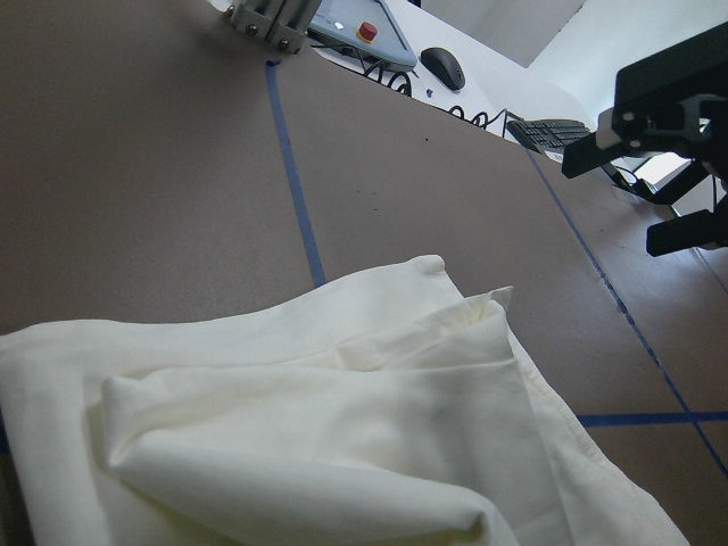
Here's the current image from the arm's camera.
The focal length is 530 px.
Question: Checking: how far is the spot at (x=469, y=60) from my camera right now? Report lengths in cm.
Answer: 111.0 cm

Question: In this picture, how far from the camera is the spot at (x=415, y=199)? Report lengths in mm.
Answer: 535 mm

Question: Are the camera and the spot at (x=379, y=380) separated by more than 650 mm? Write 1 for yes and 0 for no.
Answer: 0

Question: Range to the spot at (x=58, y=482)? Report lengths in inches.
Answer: 8.0 in

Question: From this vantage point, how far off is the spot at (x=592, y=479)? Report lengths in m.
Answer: 0.354 m

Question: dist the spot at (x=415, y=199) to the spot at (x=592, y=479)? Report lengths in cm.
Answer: 29.8 cm

